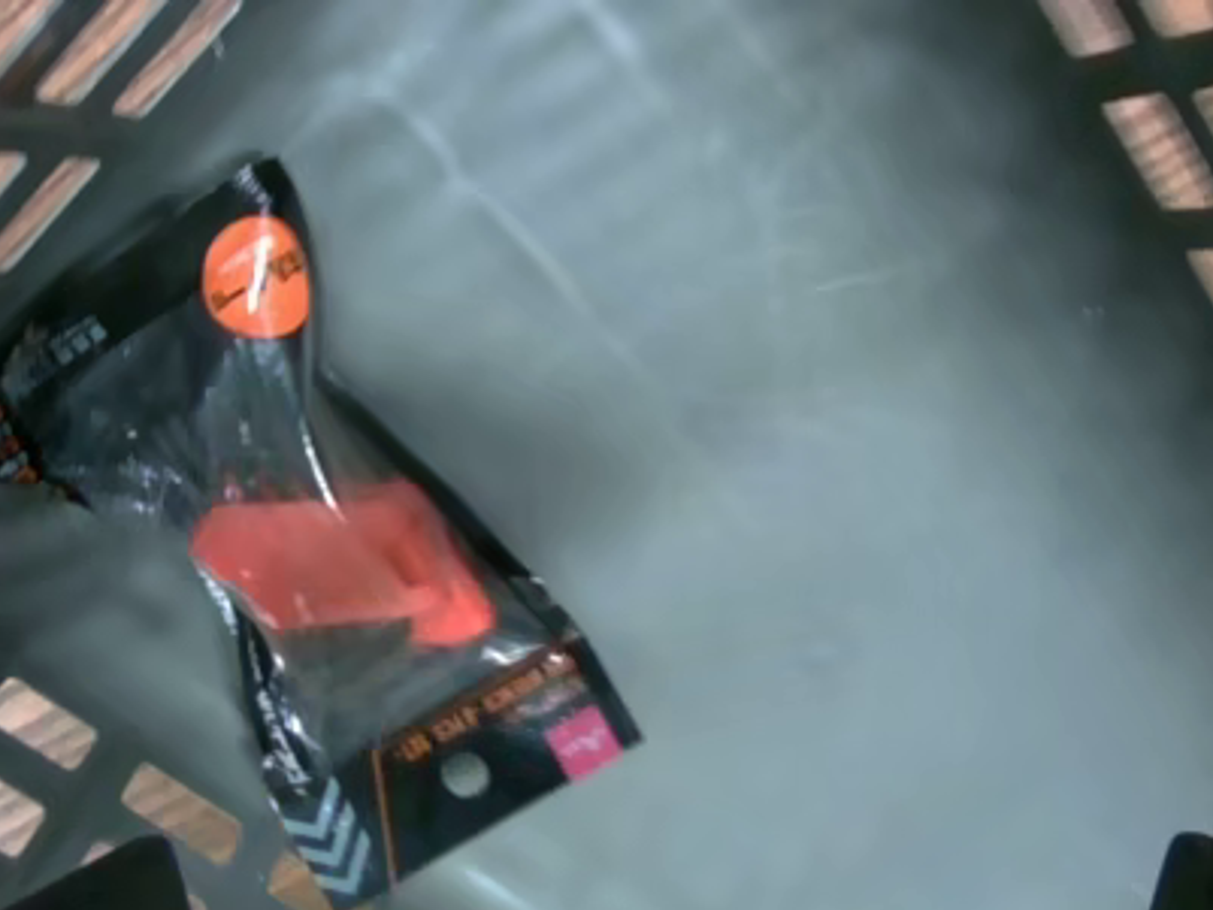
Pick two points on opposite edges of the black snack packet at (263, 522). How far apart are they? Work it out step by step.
Real size ≈ 14.1 cm
Endpoints: (100, 268), (466, 838)
Size in pixels = √((466 - 100)² + (838 - 268)²) = 677 px
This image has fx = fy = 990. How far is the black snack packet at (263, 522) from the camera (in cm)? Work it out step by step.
Depth = focal length · real size / size in pixels = 990 · 14.1 / 677 = 20.6 cm
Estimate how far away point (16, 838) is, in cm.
17.9
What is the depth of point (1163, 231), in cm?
20.0
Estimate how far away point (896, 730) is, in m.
0.258
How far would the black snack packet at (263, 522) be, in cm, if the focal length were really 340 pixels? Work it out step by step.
Depth = focal length · real size / size in pixels = 340 · 14.1 / 677 = 7.1 cm
